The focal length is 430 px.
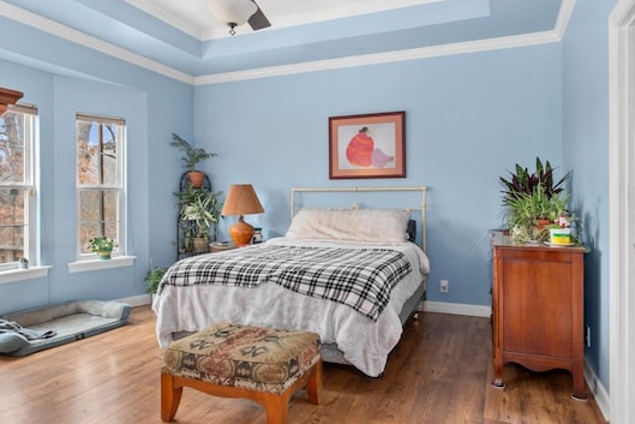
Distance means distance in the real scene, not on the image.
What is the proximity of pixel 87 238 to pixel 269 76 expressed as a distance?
2.61 m

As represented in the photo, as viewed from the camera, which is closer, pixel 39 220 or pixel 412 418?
pixel 412 418

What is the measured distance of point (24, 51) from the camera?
365 centimetres

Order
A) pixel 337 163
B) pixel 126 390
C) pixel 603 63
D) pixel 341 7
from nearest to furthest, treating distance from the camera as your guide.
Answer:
pixel 603 63 < pixel 126 390 < pixel 341 7 < pixel 337 163

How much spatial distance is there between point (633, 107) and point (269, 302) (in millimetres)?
2299

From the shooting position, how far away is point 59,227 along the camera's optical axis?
14.0 ft

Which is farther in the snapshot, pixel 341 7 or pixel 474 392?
pixel 341 7

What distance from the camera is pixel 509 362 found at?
109 inches

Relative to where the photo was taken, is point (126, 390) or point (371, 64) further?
point (371, 64)

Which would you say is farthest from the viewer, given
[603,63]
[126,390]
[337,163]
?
[337,163]

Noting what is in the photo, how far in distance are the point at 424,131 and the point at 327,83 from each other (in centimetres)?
122

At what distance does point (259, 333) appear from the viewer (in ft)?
7.79

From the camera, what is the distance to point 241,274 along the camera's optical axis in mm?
2941

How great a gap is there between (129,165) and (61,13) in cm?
164

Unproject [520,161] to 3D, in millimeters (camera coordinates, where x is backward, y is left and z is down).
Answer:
(-3989, -1920, -478)

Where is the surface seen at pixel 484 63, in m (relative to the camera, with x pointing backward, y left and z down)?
(-4.07, -1.62, -1.44)

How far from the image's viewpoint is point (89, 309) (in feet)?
13.8

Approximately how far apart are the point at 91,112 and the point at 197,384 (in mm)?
3404

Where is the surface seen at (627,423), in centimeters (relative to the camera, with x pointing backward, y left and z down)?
(-206, -150, 102)

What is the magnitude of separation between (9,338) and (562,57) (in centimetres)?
496

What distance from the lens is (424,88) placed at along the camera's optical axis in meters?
4.30

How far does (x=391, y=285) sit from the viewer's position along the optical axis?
9.38ft

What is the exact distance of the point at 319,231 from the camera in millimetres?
4266
